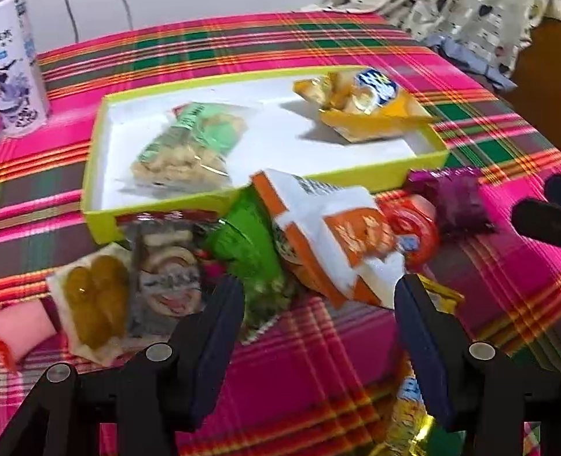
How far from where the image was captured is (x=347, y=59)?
0.437 m

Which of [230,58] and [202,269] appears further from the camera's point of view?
[230,58]

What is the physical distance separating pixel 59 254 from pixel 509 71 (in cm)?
117.6

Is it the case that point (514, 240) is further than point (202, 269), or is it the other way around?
point (514, 240)

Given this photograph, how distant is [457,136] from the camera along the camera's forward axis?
33.4 cm

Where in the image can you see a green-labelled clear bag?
(189, 146)

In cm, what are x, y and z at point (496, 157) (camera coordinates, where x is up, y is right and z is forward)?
(7.0, 22.3, 31.5)

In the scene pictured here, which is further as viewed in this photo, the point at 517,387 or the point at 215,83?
the point at 215,83

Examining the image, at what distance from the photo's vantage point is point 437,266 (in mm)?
232

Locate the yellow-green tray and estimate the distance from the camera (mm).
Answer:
(157,207), 213 mm

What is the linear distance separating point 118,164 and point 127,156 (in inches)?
0.47

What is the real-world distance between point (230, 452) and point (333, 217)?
13.3cm

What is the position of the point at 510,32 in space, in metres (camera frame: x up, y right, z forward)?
(0.552, 0.654, 0.747)

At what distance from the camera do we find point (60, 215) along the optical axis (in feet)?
0.807

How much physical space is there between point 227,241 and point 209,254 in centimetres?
1.4

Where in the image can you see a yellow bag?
(365, 105)

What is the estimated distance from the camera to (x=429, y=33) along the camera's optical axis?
79.0cm

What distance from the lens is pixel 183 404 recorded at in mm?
69

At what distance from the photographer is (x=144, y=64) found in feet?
1.357

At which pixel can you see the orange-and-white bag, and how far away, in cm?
(336, 236), 16.3 cm

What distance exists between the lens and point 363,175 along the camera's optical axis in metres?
0.251
